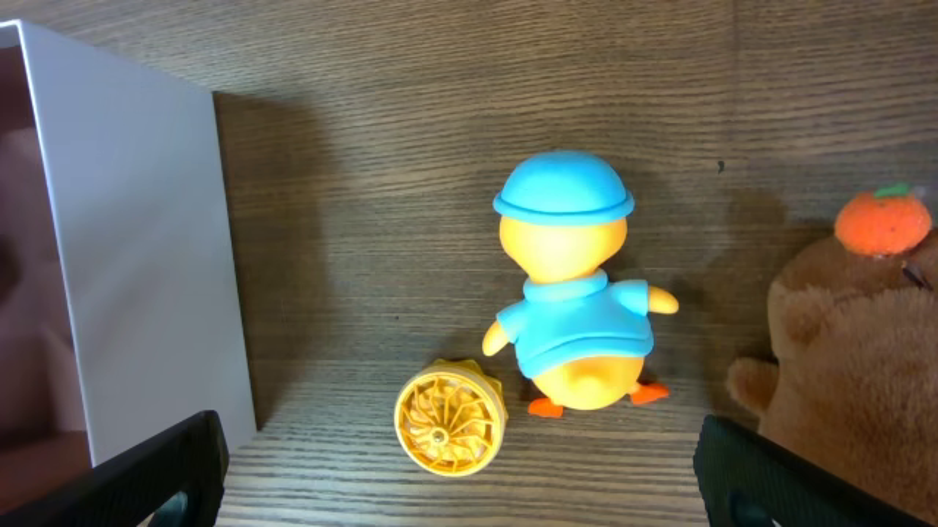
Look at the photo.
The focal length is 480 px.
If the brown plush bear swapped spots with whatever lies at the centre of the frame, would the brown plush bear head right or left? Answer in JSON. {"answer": "left"}
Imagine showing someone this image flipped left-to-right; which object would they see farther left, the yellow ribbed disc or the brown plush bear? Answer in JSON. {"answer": "the brown plush bear"}
